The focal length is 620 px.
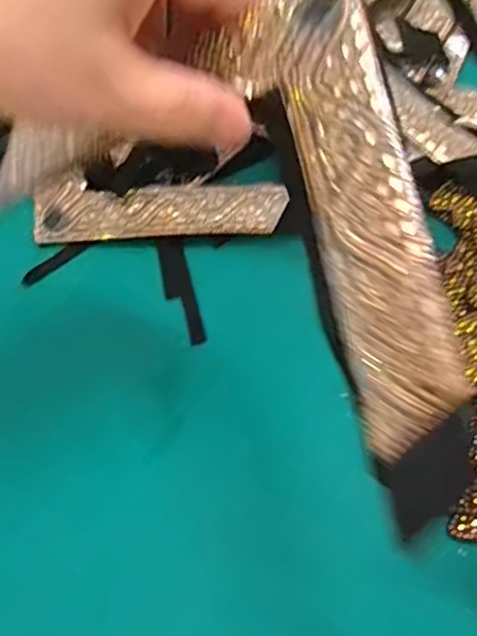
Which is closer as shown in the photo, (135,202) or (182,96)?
(182,96)

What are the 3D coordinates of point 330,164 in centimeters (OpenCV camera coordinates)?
(2.9, -4.7, 20.0)

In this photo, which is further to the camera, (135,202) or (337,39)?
(135,202)

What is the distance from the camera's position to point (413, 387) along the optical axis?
0.595 feet

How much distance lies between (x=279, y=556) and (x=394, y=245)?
24.3cm

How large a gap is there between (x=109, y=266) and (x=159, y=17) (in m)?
0.166

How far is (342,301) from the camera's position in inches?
7.75

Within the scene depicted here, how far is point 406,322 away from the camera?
0.607 ft

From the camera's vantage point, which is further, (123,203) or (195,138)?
(123,203)

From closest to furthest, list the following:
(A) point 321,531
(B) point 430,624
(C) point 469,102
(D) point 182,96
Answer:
(D) point 182,96
(B) point 430,624
(A) point 321,531
(C) point 469,102

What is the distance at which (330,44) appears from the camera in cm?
20.5

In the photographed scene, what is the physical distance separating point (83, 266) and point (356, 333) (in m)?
0.223

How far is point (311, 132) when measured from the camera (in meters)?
0.204

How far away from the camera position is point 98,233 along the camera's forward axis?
0.373m

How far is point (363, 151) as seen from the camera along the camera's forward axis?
19.6cm

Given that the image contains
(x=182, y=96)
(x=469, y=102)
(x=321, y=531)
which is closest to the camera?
(x=182, y=96)

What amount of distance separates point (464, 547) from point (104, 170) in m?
0.282

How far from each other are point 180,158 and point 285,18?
0.545 ft

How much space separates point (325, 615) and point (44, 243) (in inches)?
10.71

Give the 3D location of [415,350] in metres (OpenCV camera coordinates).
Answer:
(0.053, 0.010, 0.183)

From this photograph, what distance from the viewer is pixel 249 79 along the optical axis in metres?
0.214

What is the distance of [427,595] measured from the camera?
0.301m

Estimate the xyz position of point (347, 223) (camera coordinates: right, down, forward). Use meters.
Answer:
(0.034, -0.028, 0.196)
